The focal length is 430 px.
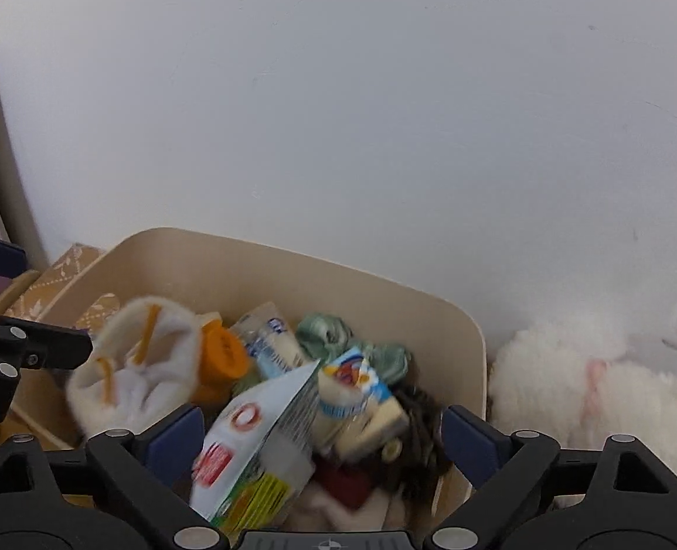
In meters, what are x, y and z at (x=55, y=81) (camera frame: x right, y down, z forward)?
(-0.274, -0.198, 0.325)

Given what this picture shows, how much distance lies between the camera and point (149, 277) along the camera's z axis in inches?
12.07

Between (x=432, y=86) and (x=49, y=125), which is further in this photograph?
(x=49, y=125)

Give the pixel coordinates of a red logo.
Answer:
[215, 462]

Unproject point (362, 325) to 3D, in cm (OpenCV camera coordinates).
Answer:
(1.7, 3.5, 30.3)

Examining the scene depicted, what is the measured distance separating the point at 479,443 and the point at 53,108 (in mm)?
466

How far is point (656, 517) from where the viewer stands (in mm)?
48

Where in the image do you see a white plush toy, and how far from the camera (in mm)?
[596, 397], 258 mm

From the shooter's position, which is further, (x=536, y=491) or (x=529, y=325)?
(x=529, y=325)

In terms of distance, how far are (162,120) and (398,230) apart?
22.8 centimetres

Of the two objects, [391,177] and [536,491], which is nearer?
[536,491]

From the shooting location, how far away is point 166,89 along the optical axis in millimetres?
322

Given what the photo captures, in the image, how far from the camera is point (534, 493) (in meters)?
0.067

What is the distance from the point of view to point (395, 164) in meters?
0.324

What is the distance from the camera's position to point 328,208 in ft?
1.179

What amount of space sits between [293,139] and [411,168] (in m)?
0.095

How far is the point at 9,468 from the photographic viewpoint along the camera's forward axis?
0.062 m

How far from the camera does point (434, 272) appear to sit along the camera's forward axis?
0.363 m

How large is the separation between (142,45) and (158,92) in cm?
4.5

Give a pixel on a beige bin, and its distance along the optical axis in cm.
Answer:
(274, 262), 30.2 cm
